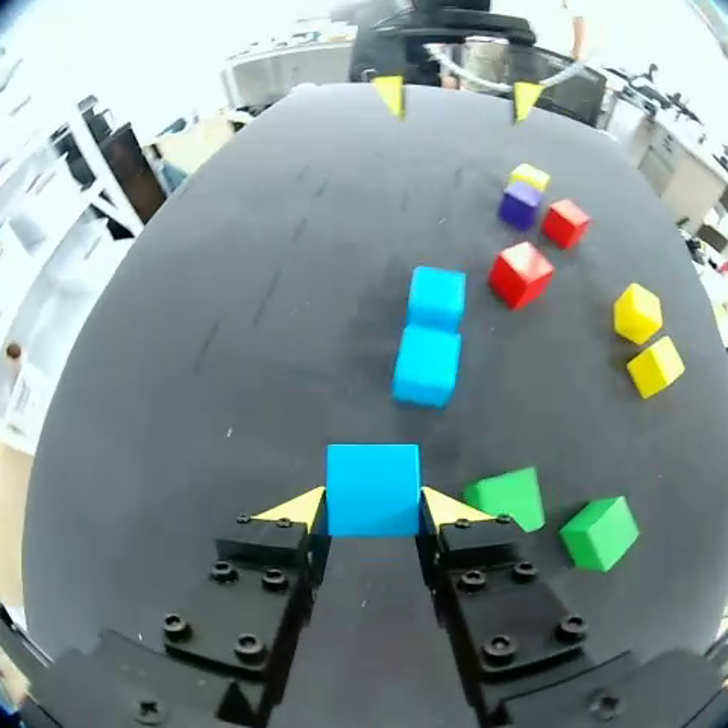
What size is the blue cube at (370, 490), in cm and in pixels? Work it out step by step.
Actual size ≈ 3.0 cm
Edge pixels: (326, 490), (419, 490)
Apparent size = 419 - 326 = 93 px
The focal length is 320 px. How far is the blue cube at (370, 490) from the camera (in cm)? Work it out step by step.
Distance = focal length * actual size / apparent size = 320 * 3.0 / 93 = 10.3 cm
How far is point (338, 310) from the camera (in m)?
0.212
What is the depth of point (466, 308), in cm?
20.8
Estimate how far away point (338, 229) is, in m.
0.247
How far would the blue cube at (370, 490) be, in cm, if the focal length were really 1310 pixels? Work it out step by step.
Distance = focal length * actual size / apparent size = 1310 * 3.0 / 93 = 42.3 cm
